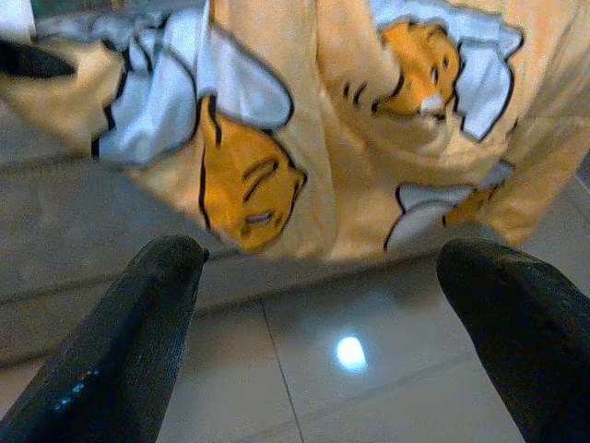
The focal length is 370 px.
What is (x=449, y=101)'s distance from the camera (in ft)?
1.203

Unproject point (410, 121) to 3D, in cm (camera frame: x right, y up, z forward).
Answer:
(10.3, 8.6, 33.0)

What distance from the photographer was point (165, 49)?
1.029 ft

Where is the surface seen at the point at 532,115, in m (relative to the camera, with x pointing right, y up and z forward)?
(0.267, 0.116, 0.418)

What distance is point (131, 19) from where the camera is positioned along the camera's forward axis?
0.308 metres

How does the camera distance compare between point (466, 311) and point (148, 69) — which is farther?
point (148, 69)

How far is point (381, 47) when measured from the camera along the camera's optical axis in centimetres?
32.6

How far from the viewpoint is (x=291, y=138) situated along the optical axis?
32.7 centimetres

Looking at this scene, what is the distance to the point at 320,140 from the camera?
0.343m

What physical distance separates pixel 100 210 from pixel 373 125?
0.270 metres

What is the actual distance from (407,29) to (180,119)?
226 millimetres

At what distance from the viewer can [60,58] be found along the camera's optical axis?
0.931 feet

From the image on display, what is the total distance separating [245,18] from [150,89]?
98mm

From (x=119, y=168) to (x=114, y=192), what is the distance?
0.034 metres

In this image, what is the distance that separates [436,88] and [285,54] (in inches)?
5.83

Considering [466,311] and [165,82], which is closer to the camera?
[466,311]

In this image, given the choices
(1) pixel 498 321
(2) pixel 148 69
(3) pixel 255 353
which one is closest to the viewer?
(1) pixel 498 321

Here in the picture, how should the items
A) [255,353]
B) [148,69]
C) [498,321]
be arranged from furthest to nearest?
[255,353] → [148,69] → [498,321]

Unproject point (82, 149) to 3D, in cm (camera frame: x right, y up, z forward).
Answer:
(-17.1, 5.6, 30.3)

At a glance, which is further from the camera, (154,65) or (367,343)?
(367,343)

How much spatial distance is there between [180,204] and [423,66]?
25.9 centimetres

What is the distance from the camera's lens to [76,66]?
28.8 cm

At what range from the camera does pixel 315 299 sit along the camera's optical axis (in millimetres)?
854
